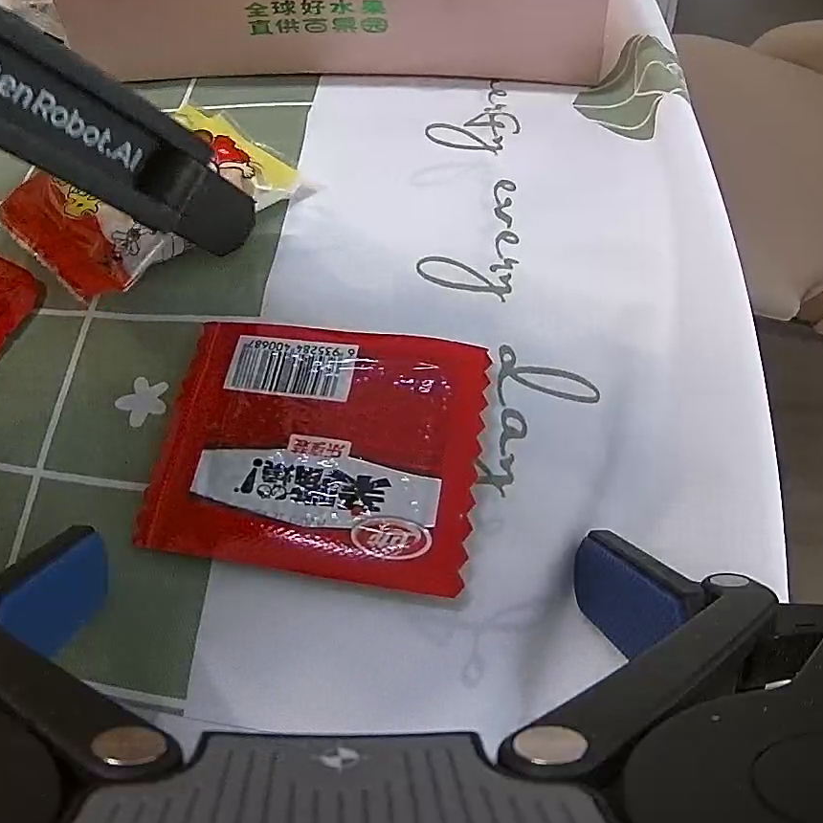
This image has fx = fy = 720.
[request] Is the larger red snack bag at (x=323, y=454) more than 0.2m wide, edge to edge?
[reply] No.
